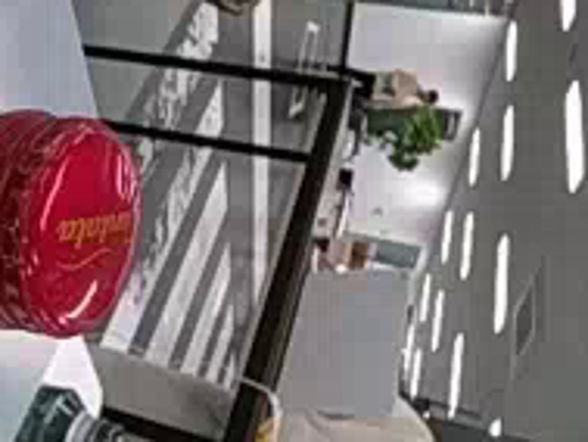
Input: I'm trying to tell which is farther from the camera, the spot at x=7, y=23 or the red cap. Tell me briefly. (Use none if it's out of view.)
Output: The spot at x=7, y=23 is the farther one.
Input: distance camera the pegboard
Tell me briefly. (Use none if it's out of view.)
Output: none
